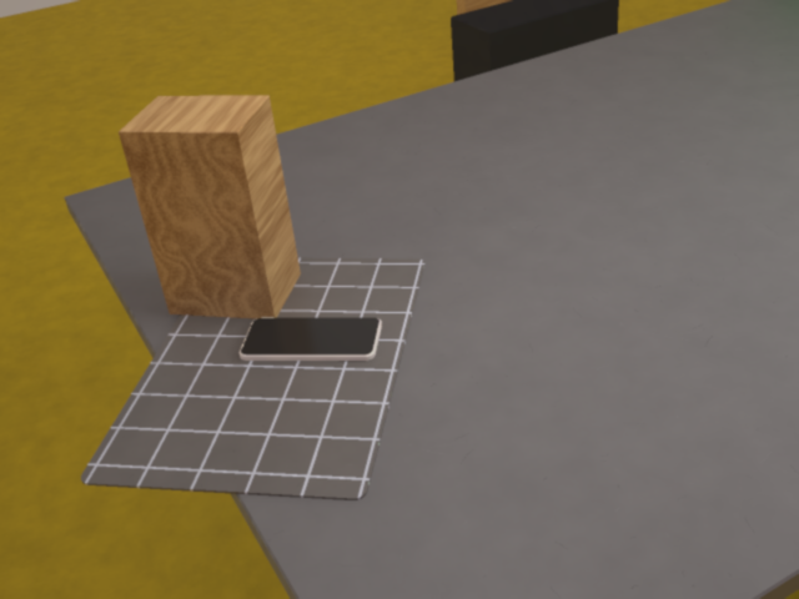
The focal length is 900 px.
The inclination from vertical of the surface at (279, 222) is 0°.
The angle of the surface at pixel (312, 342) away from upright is 90°.
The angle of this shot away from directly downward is 56°.
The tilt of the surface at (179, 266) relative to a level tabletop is 90°.
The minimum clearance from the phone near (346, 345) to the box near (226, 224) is 0.5 centimeters.
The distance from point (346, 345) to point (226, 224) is 19.0 centimeters.
